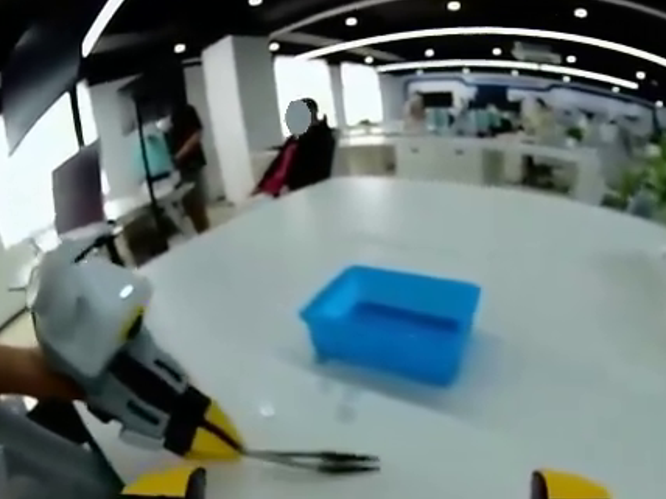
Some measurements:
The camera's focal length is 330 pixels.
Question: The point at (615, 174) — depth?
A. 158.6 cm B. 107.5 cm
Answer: A

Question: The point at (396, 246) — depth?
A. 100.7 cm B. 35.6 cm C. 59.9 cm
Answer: C

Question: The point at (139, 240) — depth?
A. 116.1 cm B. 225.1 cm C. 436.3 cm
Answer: B

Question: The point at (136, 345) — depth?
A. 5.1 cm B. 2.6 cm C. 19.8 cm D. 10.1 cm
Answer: C

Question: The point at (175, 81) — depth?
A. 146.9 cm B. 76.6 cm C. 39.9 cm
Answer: A

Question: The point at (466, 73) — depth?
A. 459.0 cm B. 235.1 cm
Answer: A

